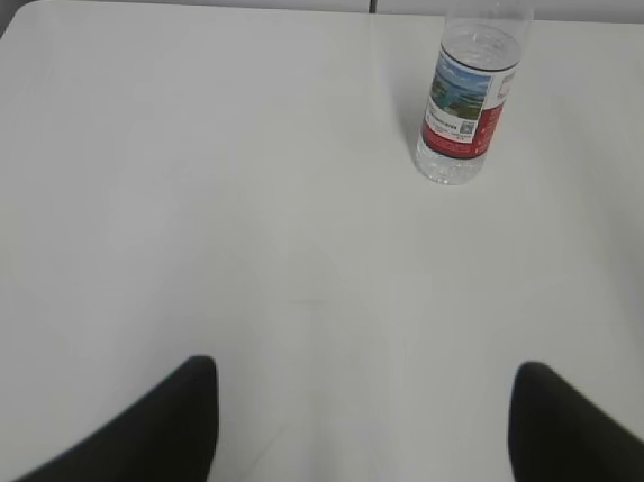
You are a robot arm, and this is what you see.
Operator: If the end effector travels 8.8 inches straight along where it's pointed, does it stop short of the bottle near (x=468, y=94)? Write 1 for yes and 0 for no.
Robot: 1
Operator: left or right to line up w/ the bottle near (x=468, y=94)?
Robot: right
